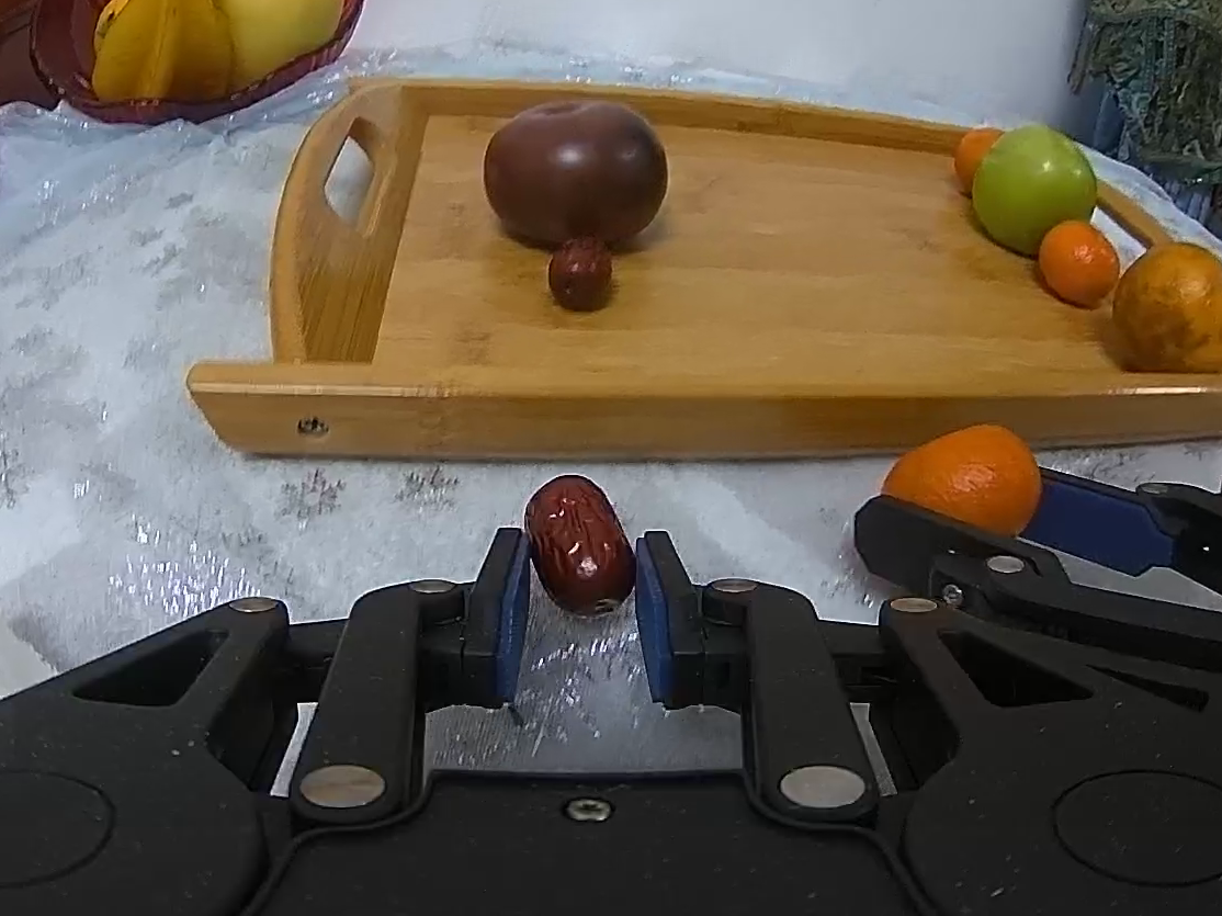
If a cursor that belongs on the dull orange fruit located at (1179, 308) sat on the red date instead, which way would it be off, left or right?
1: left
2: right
1
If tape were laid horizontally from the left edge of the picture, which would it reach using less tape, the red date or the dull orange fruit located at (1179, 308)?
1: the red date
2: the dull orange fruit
1
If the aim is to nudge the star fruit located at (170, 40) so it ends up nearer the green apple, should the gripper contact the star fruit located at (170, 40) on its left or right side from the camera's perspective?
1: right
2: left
2
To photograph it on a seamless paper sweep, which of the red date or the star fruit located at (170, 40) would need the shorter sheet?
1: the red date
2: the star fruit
1
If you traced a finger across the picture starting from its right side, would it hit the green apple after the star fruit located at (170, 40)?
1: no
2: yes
1
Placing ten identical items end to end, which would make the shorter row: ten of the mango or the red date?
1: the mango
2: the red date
2
